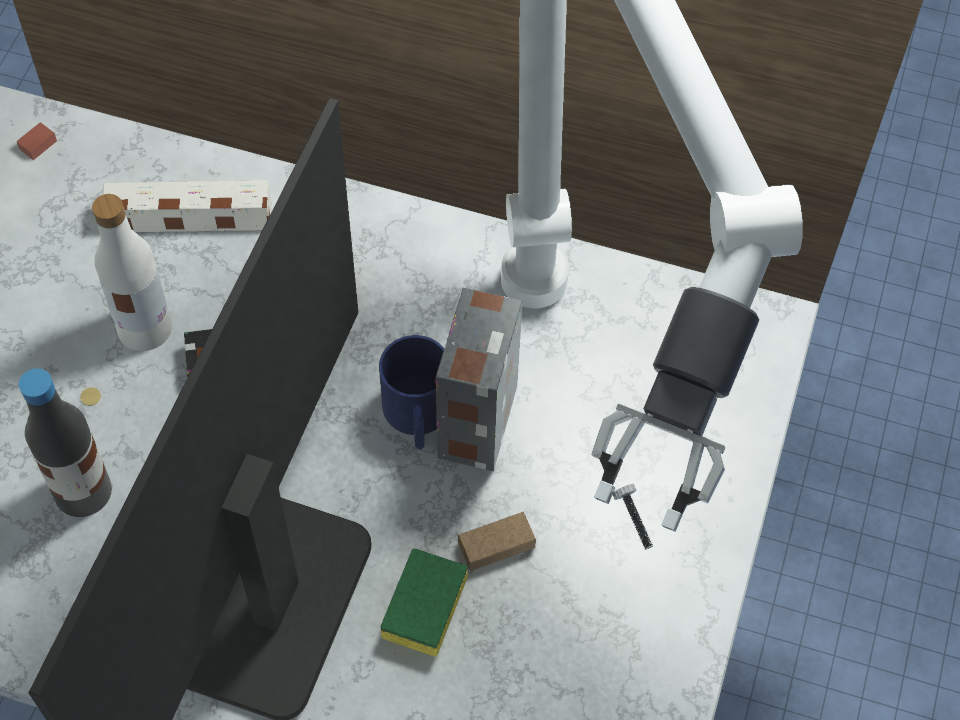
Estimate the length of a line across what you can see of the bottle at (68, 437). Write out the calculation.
Actual span ~ 5.7 cm
Endpoints: (33, 454), (89, 429)
Span in the image = sqrt((89 - 33)**2 + (454 - 429)**2) = 61 px
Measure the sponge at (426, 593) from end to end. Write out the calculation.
Actual span ~ 9.6 cm
Endpoints: (406, 646), (441, 557)
Span in the image = sqrt((441 - 406)**2 + (646 - 557)**2) = 96 px
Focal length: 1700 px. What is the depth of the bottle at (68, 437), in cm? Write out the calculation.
Distance from the camera = focal length * actual span / span in the image = 1700 * 5.7 / 61 = 158.9 cm
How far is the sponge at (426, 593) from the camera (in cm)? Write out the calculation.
Distance from the camera = focal length * actual span / span in the image = 1700 * 9.6 / 96 = 170.0 cm
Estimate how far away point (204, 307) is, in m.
1.88
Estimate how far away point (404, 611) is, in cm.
167.4
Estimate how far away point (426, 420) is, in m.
1.78
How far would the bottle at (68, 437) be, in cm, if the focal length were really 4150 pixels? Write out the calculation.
Distance from the camera = focal length * actual span / span in the image = 4150 * 5.7 / 61 = 387.8 cm
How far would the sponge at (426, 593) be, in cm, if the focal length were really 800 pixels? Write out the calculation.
Distance from the camera = focal length * actual span / span in the image = 800 * 9.6 / 96 = 80.0 cm
